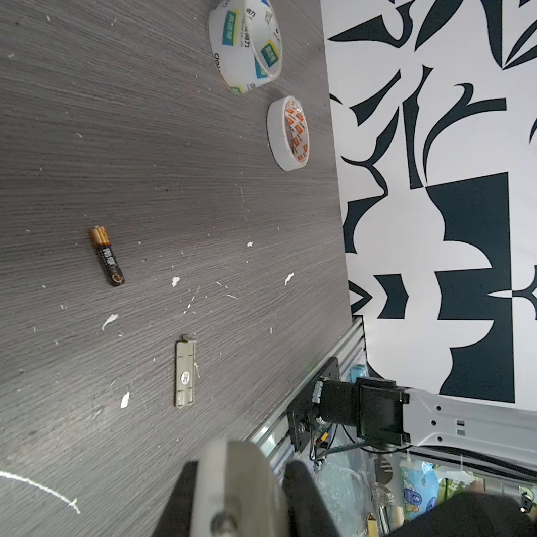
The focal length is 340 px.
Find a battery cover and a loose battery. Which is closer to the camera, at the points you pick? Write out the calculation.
Battery cover: at (186, 374), depth ≈ 32.1 cm
Loose battery: at (107, 256), depth ≈ 24.9 cm
Compare the depths: 24.9 < 32.1
Closer: loose battery
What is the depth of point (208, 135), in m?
0.364
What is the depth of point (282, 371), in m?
0.485
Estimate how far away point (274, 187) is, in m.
0.483
